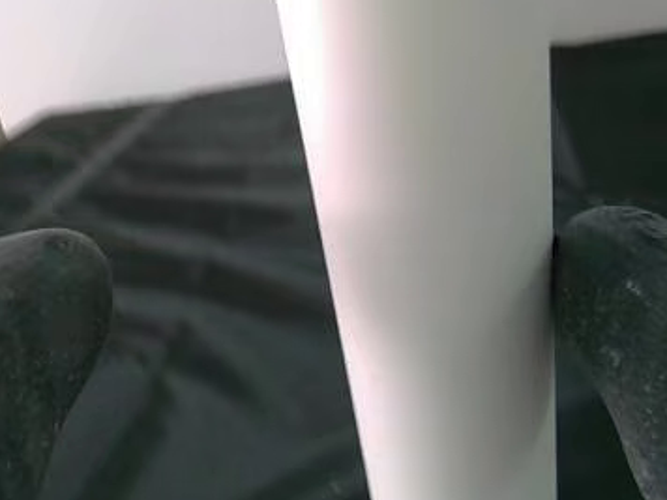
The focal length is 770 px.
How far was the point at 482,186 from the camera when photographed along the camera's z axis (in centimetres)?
8.8

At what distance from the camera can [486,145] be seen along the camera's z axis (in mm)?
86

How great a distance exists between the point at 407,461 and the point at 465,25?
0.058 meters

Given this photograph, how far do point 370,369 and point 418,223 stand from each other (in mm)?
23

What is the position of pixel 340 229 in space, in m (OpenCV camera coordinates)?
(0.001, -0.003, 0.094)

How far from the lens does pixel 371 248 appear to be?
9.2 centimetres

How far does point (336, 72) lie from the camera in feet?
0.274

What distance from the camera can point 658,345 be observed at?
0.257 feet

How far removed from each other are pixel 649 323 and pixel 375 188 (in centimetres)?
3.1

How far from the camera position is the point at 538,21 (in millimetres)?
87

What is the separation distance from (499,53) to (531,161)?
15 millimetres

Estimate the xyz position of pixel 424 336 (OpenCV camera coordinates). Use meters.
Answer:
(0.011, 0.010, 0.096)

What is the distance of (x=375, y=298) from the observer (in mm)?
95

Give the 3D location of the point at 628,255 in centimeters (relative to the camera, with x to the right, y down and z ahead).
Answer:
(3.1, 0.0, 8.5)

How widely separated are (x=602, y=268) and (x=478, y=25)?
30 millimetres

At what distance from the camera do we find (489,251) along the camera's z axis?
0.301 ft

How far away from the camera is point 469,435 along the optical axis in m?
0.102
